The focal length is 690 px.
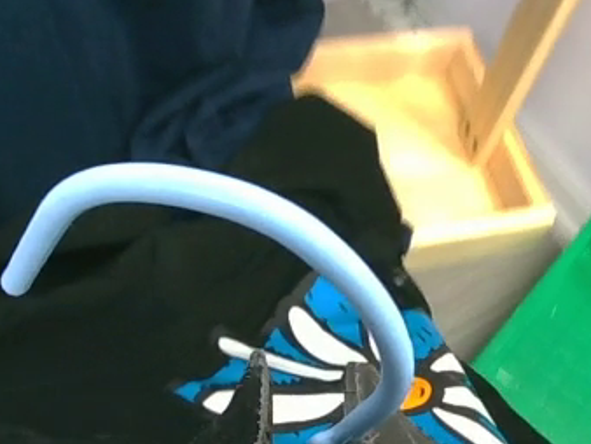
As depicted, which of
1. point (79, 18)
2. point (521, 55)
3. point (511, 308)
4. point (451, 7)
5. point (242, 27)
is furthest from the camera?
point (451, 7)

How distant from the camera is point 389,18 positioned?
84.4cm

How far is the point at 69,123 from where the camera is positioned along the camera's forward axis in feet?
1.425

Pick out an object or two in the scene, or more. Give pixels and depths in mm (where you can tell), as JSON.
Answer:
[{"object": "navy garment", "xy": [55, 28], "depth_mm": 381}, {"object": "t-shirt", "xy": [37, 343]}, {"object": "hanger", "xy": [212, 189]}]

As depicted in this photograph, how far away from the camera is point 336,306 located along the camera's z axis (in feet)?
1.443

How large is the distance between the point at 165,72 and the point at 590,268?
0.430 m

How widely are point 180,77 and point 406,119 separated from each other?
0.290 metres

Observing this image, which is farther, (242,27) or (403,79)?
(403,79)

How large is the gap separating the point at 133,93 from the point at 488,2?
46.1 centimetres

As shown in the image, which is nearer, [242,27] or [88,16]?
[88,16]

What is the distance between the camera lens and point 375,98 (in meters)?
0.734

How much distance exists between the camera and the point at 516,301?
624 millimetres

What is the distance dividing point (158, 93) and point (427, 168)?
29.5 centimetres

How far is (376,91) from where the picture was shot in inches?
29.08

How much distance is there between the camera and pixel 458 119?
2.393 ft

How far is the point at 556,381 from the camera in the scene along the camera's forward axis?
581mm

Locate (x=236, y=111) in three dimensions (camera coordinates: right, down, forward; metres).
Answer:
(-0.048, -0.091, 0.589)

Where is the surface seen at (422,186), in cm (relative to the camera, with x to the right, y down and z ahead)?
(12.5, -3.4, 67.9)
